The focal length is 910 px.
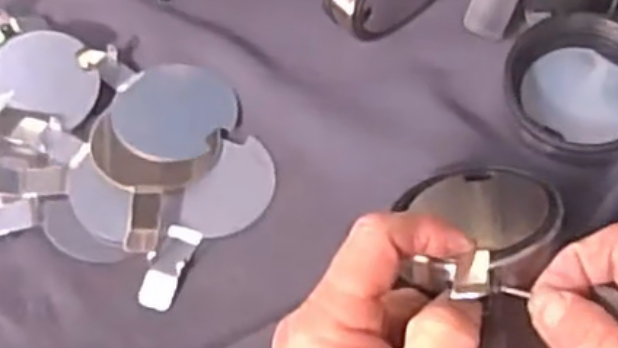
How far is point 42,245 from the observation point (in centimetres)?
40.8

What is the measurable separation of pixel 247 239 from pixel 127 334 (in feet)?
0.21

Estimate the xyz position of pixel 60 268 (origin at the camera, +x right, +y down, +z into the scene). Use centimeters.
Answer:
(-10.6, 4.0, 40.4)

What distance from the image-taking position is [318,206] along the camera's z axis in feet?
1.33

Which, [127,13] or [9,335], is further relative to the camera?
[127,13]

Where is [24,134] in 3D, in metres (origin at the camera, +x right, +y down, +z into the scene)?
(-0.128, -0.018, 0.427)

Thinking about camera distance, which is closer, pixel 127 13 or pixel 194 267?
pixel 194 267

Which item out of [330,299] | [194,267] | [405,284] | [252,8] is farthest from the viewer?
[252,8]

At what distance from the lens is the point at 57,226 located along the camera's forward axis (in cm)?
40.9

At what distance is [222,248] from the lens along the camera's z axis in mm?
403

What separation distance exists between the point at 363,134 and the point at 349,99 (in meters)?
0.02

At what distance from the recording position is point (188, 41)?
0.46m

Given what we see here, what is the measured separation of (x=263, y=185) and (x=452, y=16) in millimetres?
124

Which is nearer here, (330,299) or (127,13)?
(330,299)

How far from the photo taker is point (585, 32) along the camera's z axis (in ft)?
1.33

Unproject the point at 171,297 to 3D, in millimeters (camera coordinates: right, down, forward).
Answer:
(-57, 52, 393)

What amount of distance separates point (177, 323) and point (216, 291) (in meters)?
0.02

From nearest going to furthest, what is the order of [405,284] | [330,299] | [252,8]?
[330,299]
[405,284]
[252,8]

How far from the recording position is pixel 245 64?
44.6 centimetres

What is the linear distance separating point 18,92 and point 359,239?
0.635ft

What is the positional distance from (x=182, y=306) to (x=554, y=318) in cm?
15.9

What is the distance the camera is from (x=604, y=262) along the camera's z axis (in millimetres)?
315

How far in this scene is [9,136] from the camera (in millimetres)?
427
